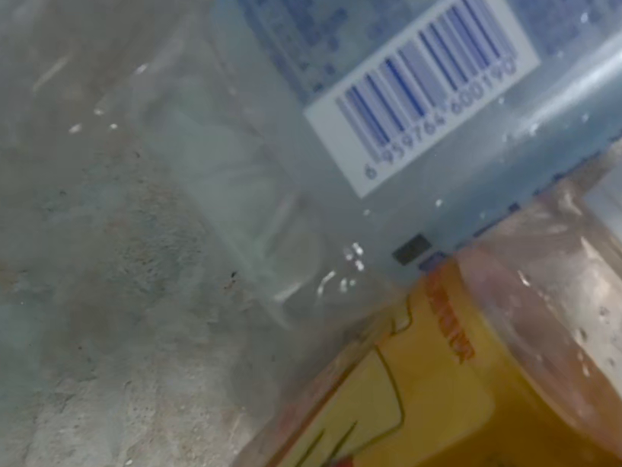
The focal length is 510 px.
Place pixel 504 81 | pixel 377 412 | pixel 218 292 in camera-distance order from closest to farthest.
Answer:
pixel 504 81
pixel 377 412
pixel 218 292

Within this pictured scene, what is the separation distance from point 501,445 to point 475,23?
0.201ft

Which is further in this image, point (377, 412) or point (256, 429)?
point (256, 429)

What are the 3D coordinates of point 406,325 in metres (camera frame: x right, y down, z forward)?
(0.018, 0.016, 0.095)

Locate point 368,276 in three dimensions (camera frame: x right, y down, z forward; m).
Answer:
(0.010, 0.007, 0.085)

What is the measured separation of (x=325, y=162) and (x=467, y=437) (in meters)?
0.047

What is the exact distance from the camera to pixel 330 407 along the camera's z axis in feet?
0.339

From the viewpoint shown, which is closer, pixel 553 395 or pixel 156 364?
pixel 553 395

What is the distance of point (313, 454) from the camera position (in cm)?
10.1

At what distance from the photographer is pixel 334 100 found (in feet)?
0.249

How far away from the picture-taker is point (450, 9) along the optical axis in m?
0.068

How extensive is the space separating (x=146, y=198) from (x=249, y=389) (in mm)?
59

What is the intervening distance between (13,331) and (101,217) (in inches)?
1.81

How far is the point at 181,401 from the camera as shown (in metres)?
0.173

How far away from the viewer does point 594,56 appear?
63 millimetres

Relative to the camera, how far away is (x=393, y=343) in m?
0.097

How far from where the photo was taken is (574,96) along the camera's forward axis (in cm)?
6.6

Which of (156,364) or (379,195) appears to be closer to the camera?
(379,195)

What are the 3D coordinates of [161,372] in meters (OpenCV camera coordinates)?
(-0.041, 0.038, 0.172)

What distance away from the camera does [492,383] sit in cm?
8.0

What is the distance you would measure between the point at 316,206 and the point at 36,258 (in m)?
0.119

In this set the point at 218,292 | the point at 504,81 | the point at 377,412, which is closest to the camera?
the point at 504,81

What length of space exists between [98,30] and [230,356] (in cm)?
8.8
